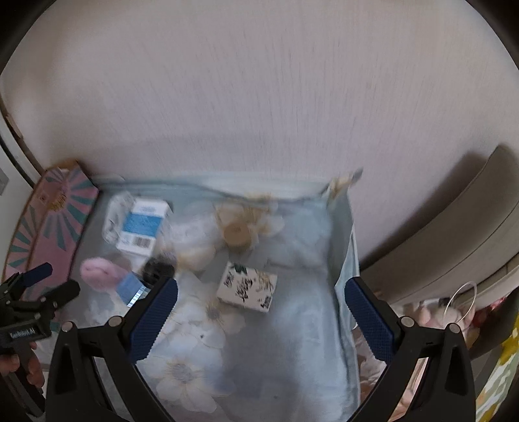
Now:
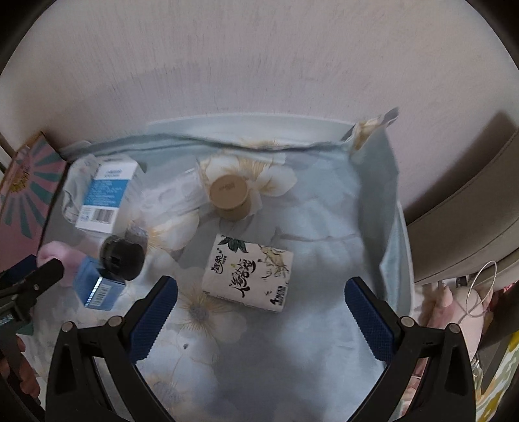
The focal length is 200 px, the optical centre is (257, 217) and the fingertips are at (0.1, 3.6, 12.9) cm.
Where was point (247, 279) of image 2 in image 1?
[246, 291]
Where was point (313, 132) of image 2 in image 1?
[298, 189]
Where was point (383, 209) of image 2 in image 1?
[344, 248]
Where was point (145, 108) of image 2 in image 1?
[174, 161]
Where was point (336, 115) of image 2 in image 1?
[317, 174]
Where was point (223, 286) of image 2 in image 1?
[231, 295]
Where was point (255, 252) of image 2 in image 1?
[252, 274]
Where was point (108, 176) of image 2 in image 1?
[143, 211]
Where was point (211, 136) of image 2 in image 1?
[223, 188]
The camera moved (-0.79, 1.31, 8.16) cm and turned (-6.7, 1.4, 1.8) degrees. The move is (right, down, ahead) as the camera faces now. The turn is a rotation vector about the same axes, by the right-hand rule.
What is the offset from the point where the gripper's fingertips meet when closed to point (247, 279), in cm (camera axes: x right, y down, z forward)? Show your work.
Match in image 1: (246, 291)
Lens distortion: too large to triangulate
Estimated depth ≈ 13.7 cm
Right of the camera ≈ -0.8 cm
Down from the camera ≈ 4.4 cm
From the fingertips = (right, down, depth) - fingertips = (-0.8, 4.4, 13.7) - (0.1, 3.6, 12.9) = (-0.9, 0.8, 0.8) cm
Would closing now pinch that exact spot? maybe
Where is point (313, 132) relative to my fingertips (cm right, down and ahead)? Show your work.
Match in image 1: (298, 189)
Lens distortion: too large to triangulate
Estimated depth ≈ 19.5 cm
Right of the camera ≈ 6.0 cm
Down from the camera ≈ -9.1 cm
From the fingertips = (right, down, depth) - fingertips = (6.0, -9.1, 19.5) - (0.1, 3.6, 12.9) = (5.9, -12.7, 6.6) cm
Would closing now pinch that exact spot? no
